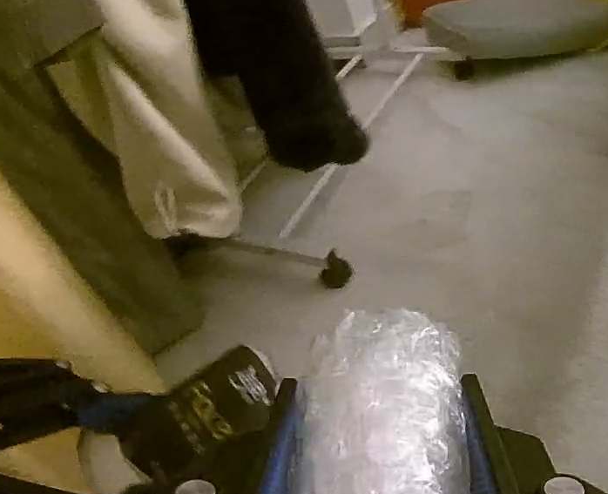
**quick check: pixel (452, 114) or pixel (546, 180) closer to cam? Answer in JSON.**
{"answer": "pixel (546, 180)"}

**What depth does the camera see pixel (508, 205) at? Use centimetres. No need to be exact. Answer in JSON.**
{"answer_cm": 85}

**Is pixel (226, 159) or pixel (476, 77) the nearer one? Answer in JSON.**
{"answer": "pixel (226, 159)"}

